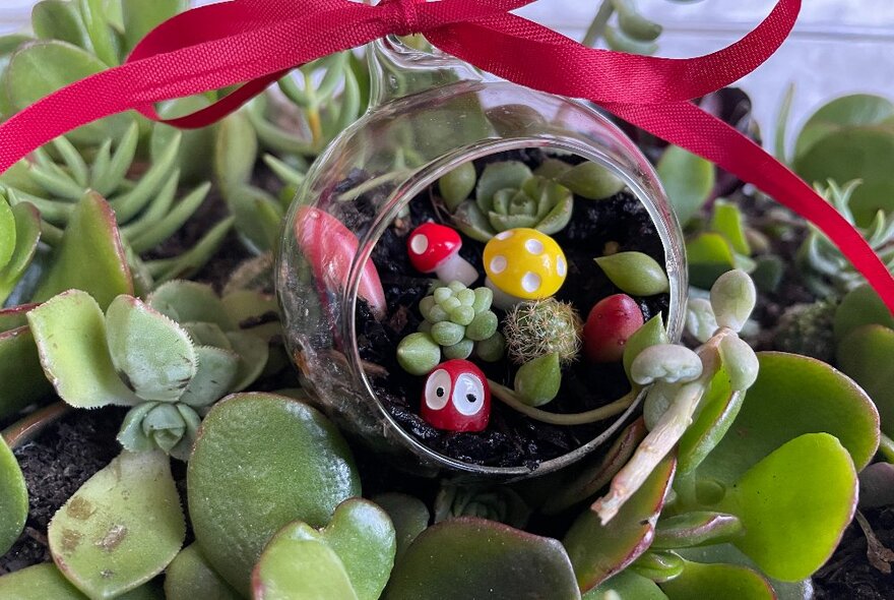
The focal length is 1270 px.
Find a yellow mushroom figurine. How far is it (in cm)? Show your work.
Position in the image: (523, 266)
Opposite edges: (487, 273), (565, 258)
Size in pixels = sqrt((565 - 487)^2 + (273 - 258)^2) = 79 px
Real size: about 1.7 cm
Distance from the camera = focal length * real size / size in pixels = 1270 * 1.7 / 79 = 27.3 cm
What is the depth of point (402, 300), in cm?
27.9
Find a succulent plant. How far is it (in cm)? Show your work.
Position in the image: (137, 366)
Opposite edges: (29, 323), (220, 397)
Size in pixels = sqrt((220 - 29)^2 + (397 - 323)^2) = 205 px
Real size: about 4.3 cm
Distance from the camera = focal length * real size / size in pixels = 1270 * 4.3 / 205 = 26.6 cm
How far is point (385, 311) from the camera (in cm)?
27.5
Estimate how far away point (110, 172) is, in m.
0.316
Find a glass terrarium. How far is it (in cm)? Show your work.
Position in the image: (479, 274)
Opposite edges: (460, 469), (479, 75)
Size in pixels = sqrt((479 - 460)^2 + (469 - 75)^2) = 394 px
Real size: about 8.4 cm
Distance from the camera = focal length * real size / size in pixels = 1270 * 8.4 / 394 = 27.1 cm
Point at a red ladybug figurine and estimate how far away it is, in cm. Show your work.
Position in the image: (456, 397)
Opposite edges: (447, 361), (465, 430)
Size in pixels = sqrt((465 - 447)^2 + (430 - 361)^2) = 71 px
Real size: about 1.5 cm
Distance from the camera = focal length * real size / size in pixels = 1270 * 1.5 / 71 = 26.8 cm
